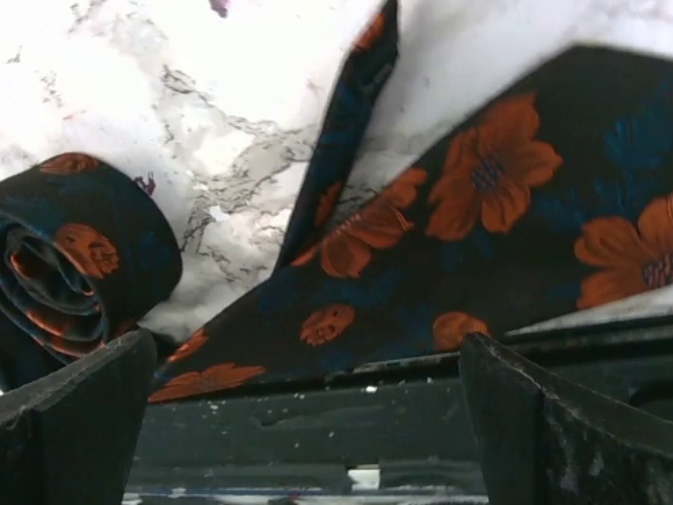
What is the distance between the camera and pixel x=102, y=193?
I'd say 20.3 centimetres.

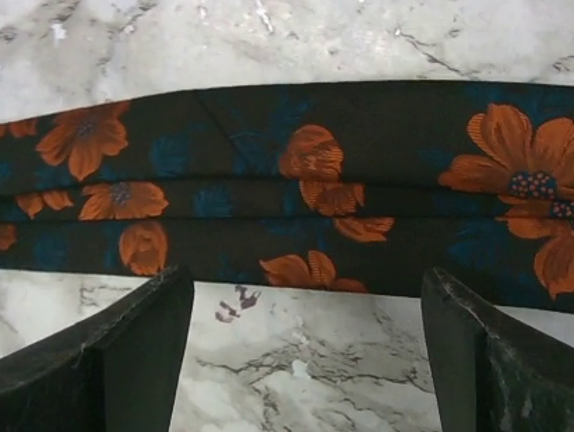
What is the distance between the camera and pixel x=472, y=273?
I'd say 16.7 centimetres.

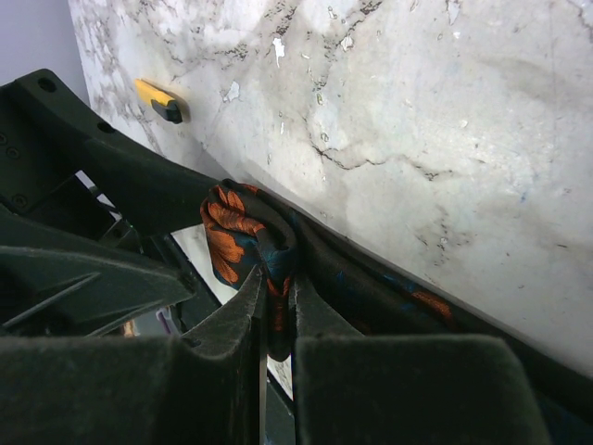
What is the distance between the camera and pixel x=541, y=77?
I'd say 6.6 centimetres.

